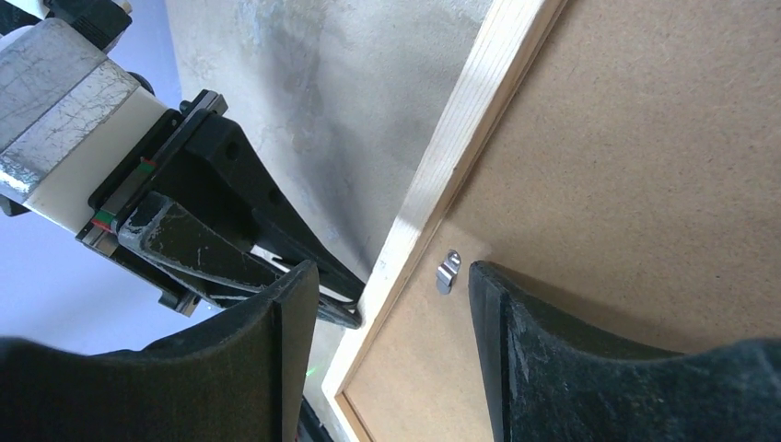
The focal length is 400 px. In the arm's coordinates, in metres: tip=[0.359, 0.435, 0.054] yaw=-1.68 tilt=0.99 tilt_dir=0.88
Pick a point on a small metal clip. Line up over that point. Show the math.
Small metal clip: at (448, 267)
Going straight down, the gripper lands at: (447, 247)
Offset right in the image ≈ 0.002 m
Offset up in the image ≈ -0.008 m
Image right, in the arm's axes = (cos(yaw), sin(yaw)) = (cos(-1.68), sin(-1.68)) = (-0.109, -0.994)
Image up, in the arm's axes = (-sin(yaw), cos(yaw)) = (0.994, -0.109)
Move = offset right × image right + offset up × image up = 0.002 × (-0.109, -0.994) + (-0.008) × (0.994, -0.109) = (-0.008, -0.001) m
Goal = tip + move = (0.359, 0.435) + (-0.008, -0.001) = (0.351, 0.434) m
Distance to move = √((-0.008)² + (-0.001)²) = 0.008 m
Already lined up (within 0.02 m)? 0.008 < 0.02, so yes
